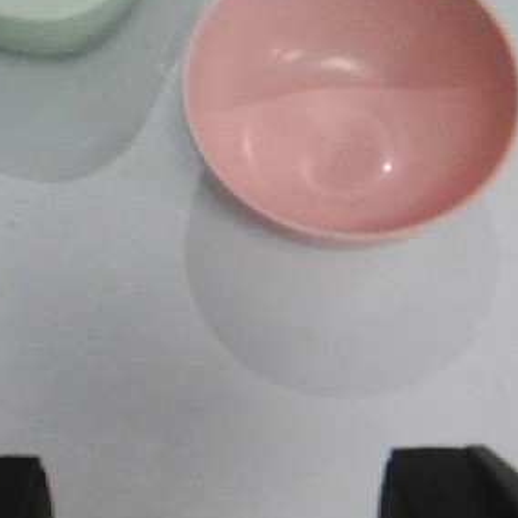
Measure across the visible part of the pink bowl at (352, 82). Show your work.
Actual size ~ 13.2 cm
Edge pixels: (210, 167), (489, 15)
Size in the image = sqrt((489 - 210)**2 + (167 - 15)**2) = 318 px
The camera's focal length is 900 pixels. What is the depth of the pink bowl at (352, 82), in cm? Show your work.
Distance = focal length * actual size / size in the image = 900 * 13.2 / 318 = 37.4 cm
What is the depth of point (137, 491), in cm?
35.6
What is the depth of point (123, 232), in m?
0.393
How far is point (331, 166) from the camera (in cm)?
40.3
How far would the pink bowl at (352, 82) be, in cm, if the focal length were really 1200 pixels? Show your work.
Distance = focal length * actual size / size in the image = 1200 * 13.2 / 318 = 49.8 cm
